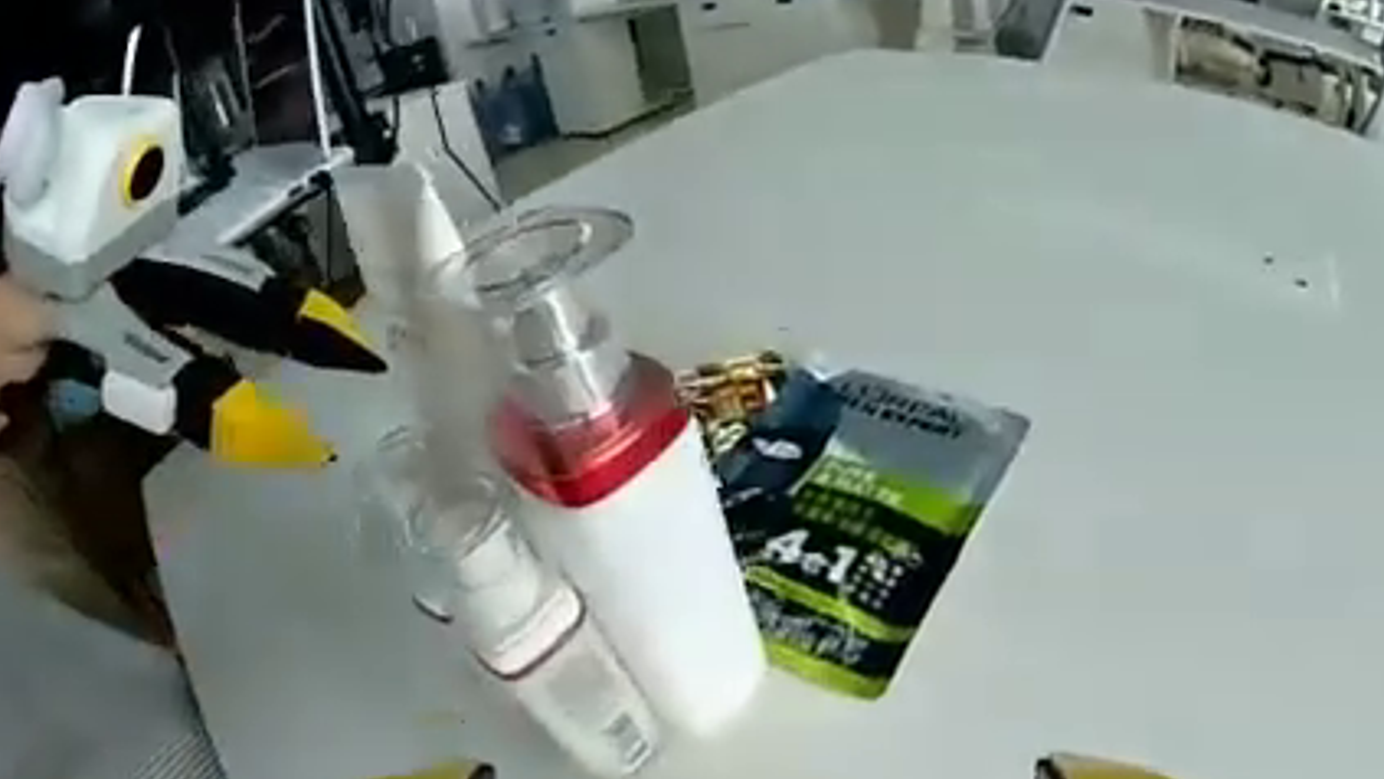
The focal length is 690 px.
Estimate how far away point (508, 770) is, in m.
0.21
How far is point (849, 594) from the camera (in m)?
0.25
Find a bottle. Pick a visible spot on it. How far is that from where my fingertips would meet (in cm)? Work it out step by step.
Where the fingertips would meet: at (828, 742), depth ≈ 12.8 cm
Bottle: at (593, 436), depth ≈ 13.4 cm
Ahead = object depth - fingertip depth = 13.4 - 12.8 = 0.6 cm
Right of the fingertips ≈ -4.6 cm
Down from the fingertips ≈ -6.0 cm
Straight-line distance = √(ahead² + right² + down²) = √(0.6² + (-4.6)² + (-6.0)²) = 7.6 cm
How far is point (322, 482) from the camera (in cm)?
35.6
